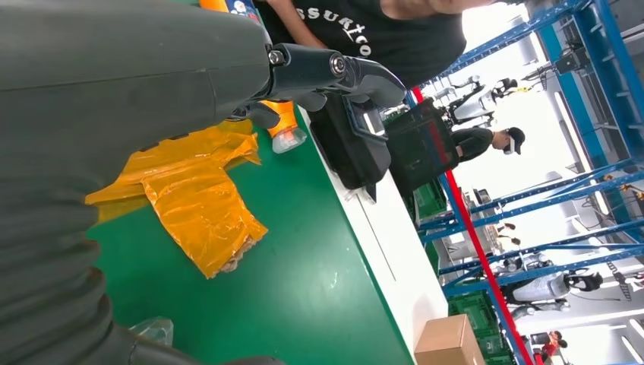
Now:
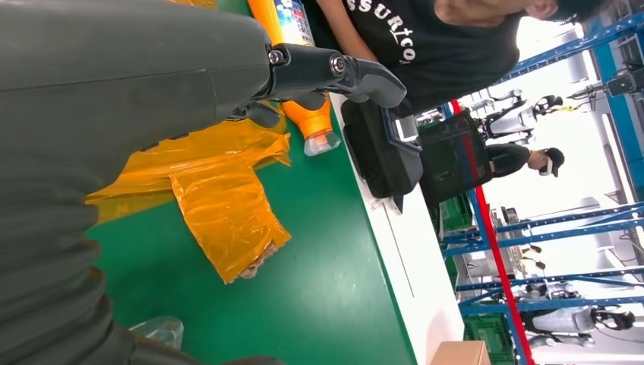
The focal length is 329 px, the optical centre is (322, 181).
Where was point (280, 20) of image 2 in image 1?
hidden
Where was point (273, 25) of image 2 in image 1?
hidden
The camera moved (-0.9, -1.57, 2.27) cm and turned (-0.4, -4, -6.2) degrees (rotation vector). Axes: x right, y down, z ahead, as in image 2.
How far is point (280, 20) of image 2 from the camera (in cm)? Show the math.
Match in image 1: hidden, so can't triangulate
Depth by eye ≈ 48.9 cm
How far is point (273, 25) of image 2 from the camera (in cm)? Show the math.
Match in image 1: hidden, so can't triangulate
Depth by eye ≈ 48.3 cm
